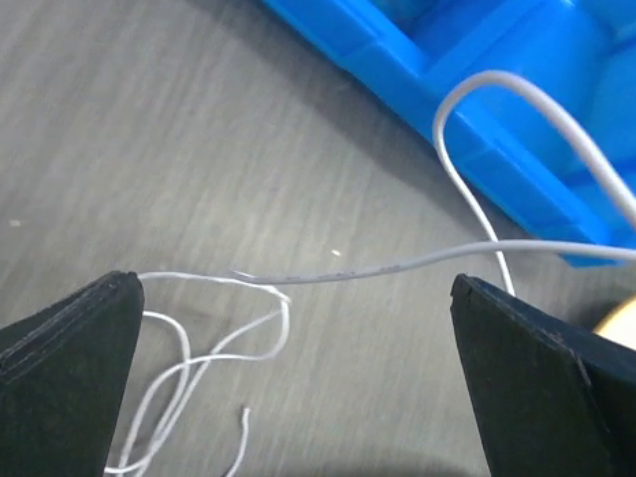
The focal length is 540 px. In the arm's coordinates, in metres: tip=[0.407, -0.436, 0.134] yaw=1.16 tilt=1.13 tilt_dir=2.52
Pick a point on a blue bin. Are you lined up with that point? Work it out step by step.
Blue bin: at (635, 93)
Spot straight below the gripper: (197, 303)
Offset right in the picture ≈ 0.291 m
Offset up in the picture ≈ 0.149 m
Picture right, in the arm's axes = (cos(yaw), sin(yaw)) = (cos(1.16), sin(1.16)) = (0.399, 0.917)
Picture up, in the arm's axes = (-sin(yaw), cos(yaw)) = (-0.917, 0.399)
Move = offset right × picture right + offset up × picture up = 0.291 × (0.399, 0.917) + 0.149 × (-0.917, 0.399) = (-0.021, 0.326) m
Goal = tip + move = (0.407, -0.436) + (-0.021, 0.326) = (0.386, -0.110) m
Distance to move = √((-0.021)² + 0.326²) = 0.327 m
Lined up (within 0.02 m)? 0.327 ≥ 0.02, so no
